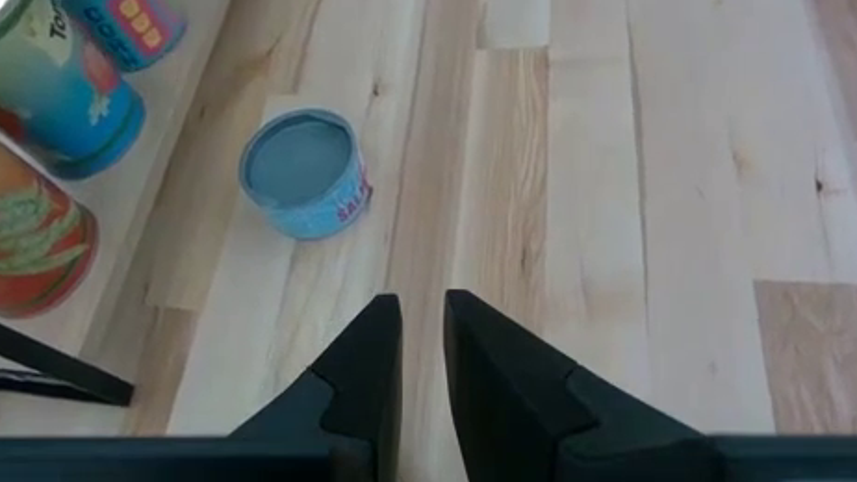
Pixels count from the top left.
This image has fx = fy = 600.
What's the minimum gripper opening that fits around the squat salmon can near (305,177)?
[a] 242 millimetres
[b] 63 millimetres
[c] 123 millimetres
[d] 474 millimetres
b
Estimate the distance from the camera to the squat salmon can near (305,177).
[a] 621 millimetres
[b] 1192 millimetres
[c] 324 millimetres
c
